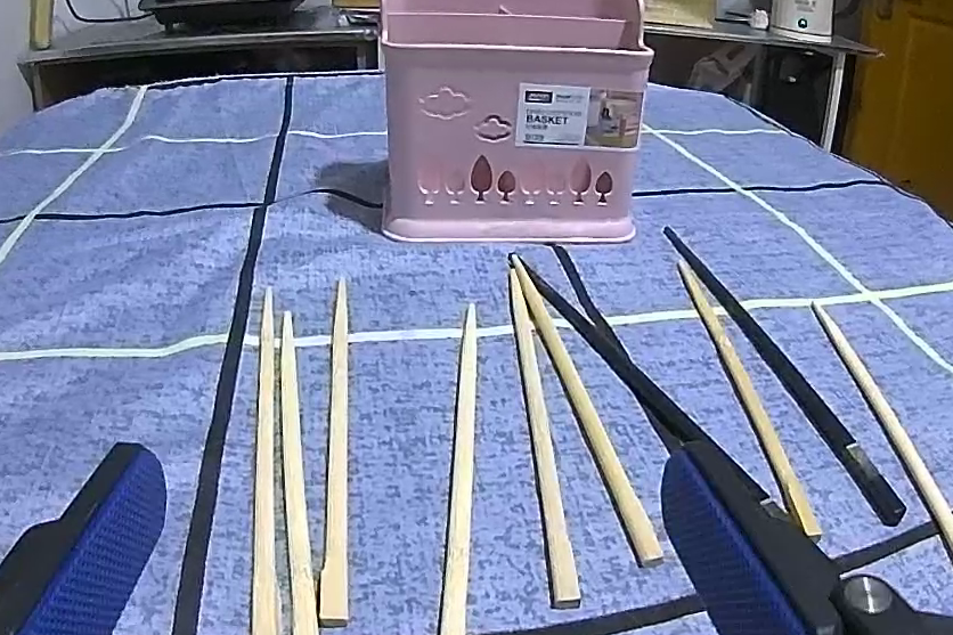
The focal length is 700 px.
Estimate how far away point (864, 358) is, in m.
0.278
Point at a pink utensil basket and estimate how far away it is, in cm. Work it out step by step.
Pixel: (515, 89)
Edges: (387, 110), (642, 113)
Span in pixels = sqrt((642 - 387)^2 + (113 - 110)^2) = 255 px
Real span: about 13.9 cm
Distance = focal length * real span / span in pixels = 700 * 13.9 / 255 = 38.2 cm
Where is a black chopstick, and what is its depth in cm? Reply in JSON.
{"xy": [832, 429], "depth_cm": 23.4}
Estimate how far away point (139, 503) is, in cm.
9.8
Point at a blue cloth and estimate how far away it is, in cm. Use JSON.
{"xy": [72, 301], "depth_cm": 31.9}
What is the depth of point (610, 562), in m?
0.190
